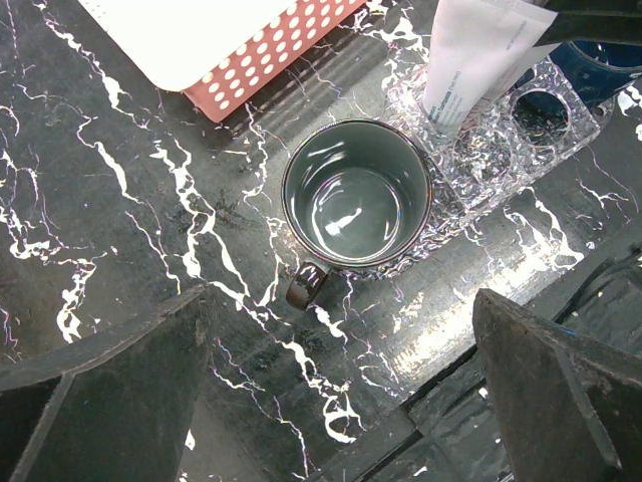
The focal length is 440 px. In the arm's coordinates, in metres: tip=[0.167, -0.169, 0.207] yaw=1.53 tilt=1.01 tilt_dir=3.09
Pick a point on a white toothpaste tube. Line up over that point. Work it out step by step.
White toothpaste tube: pixel (487, 30)
Where the gripper would land: (342, 300)
Error right in the image ≈ 0.065 m
Error up in the image ≈ 0.121 m
Image right, in the arm's axes = (cos(yaw), sin(yaw)) = (cos(1.53), sin(1.53)) = (0.041, 0.999)
Image up, in the arm's axes = (-sin(yaw), cos(yaw)) = (-0.999, 0.041)
Move = error right * image right + error up * image up = 0.065 * (0.041, 0.999) + 0.121 * (-0.999, 0.041) = (-0.118, 0.070) m
New position = tip + move = (0.167, -0.169) + (-0.118, 0.070) = (0.049, -0.099) m
Distance to move = sqrt((-0.118)^2 + 0.070^2) = 0.137 m
Already lined up (within 0.02 m)? 0.137 >= 0.02, so no
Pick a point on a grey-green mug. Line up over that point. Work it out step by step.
Grey-green mug: pixel (356, 183)
Where the gripper would land: (342, 300)
Error right in the image ≈ 0.011 m
Error up in the image ≈ 0.091 m
Image right, in the arm's axes = (cos(yaw), sin(yaw)) = (cos(1.53), sin(1.53)) = (0.041, 0.999)
Image up, in the arm's axes = (-sin(yaw), cos(yaw)) = (-0.999, 0.041)
Move = error right * image right + error up * image up = 0.011 * (0.041, 0.999) + 0.091 * (-0.999, 0.041) = (-0.090, 0.015) m
New position = tip + move = (0.167, -0.169) + (-0.090, 0.015) = (0.077, -0.154) m
Distance to move = sqrt((-0.090)^2 + 0.015^2) = 0.091 m
Already lined up (within 0.02 m)? 0.091 >= 0.02, so no
